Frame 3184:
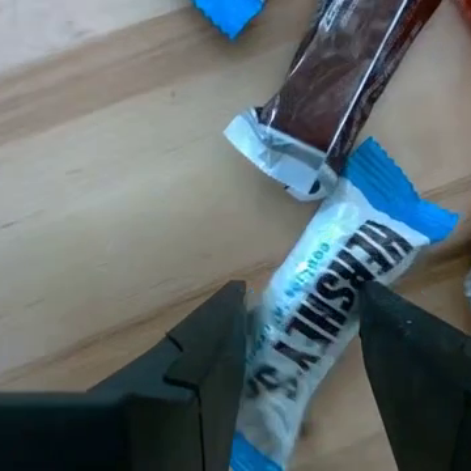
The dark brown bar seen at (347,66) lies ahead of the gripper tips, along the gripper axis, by 16 millimetres.
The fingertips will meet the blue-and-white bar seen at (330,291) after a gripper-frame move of 4 millimetres right, 6 millimetres up and 4 millimetres back.
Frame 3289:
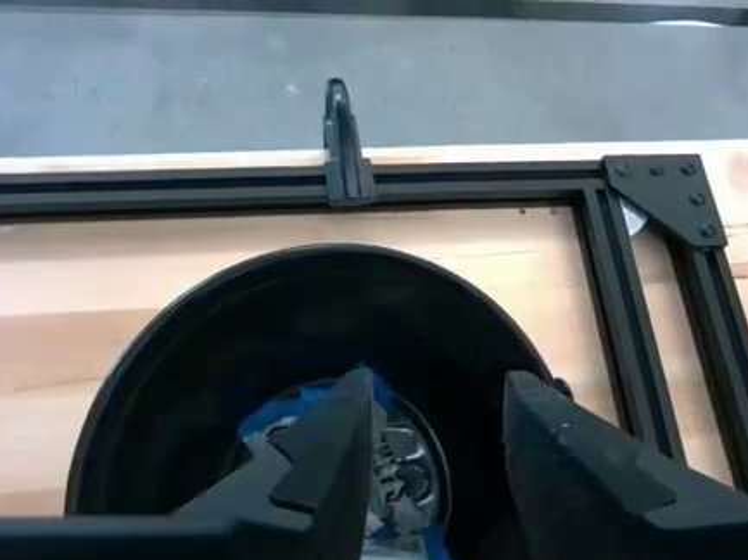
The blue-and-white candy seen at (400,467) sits 153 millimetres from the gripper's fingertips.
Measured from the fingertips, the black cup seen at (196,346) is 113 millimetres away.
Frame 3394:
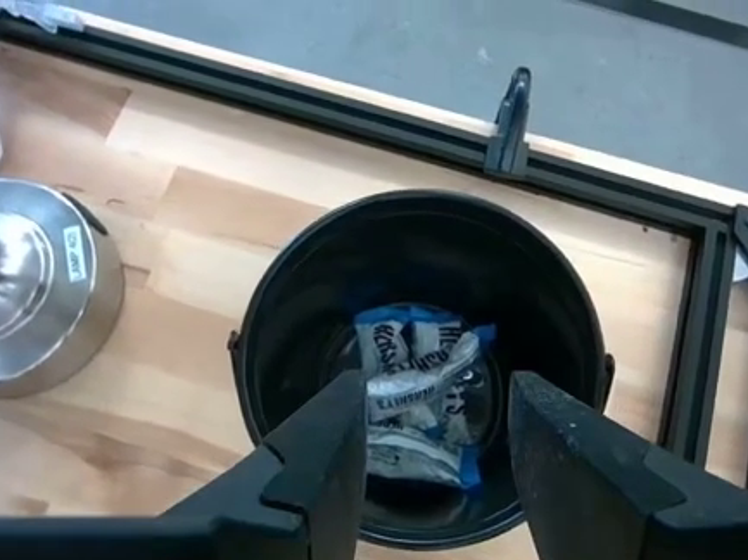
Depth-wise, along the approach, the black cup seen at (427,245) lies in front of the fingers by 180 millimetres.
